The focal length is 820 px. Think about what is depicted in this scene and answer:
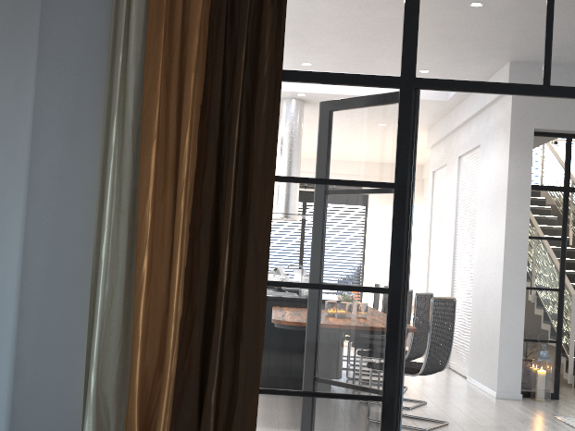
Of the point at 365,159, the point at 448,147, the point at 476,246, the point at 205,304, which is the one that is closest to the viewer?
the point at 205,304

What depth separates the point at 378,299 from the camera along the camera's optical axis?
13.1ft

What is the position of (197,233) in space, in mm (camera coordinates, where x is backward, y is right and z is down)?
(-3684, -405, 82)

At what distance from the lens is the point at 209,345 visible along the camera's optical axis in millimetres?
3673

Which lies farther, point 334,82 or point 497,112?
point 497,112

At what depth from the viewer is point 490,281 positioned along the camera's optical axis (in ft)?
28.4

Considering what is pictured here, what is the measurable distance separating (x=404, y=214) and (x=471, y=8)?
42.0 inches

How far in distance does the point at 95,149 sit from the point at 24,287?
0.72m

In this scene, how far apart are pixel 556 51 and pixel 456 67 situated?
1.63 feet

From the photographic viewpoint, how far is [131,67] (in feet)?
12.3

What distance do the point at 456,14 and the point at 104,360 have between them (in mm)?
2370

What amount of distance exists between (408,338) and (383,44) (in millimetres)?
8733

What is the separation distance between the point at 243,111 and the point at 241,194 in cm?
38

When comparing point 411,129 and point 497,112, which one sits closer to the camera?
point 411,129

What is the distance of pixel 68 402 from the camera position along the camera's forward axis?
12.2ft

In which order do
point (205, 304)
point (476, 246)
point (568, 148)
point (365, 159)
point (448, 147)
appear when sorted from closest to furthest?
point (205, 304)
point (365, 159)
point (568, 148)
point (476, 246)
point (448, 147)

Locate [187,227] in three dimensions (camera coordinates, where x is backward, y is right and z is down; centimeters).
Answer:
(-371, -45, 5)

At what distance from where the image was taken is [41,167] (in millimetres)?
3786

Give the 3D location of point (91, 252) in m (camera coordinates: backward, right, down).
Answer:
(-3.77, -0.91, 0.17)

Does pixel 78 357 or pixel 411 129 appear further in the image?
pixel 411 129

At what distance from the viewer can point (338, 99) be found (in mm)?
4051

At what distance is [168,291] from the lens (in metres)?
3.67

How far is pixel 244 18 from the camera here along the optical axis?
12.1ft
